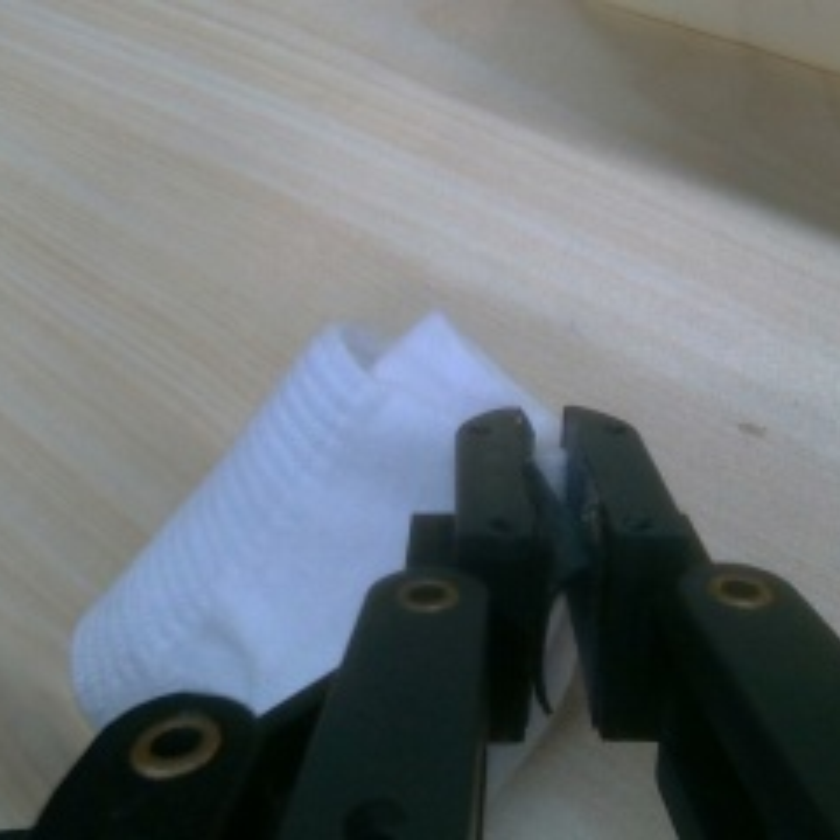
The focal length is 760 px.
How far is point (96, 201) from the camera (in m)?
0.199
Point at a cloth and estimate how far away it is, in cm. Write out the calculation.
Pixel: (295, 526)
Edges: (75, 693), (497, 369)
Size in the image = sqrt((497 - 75)^2 + (693 - 369)^2) = 532 px
True size: about 7.1 cm
Depth = focal length * true size / size in the image = 760 * 7.1 / 532 = 10.1 cm
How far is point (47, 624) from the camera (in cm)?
17.6
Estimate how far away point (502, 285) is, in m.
0.157
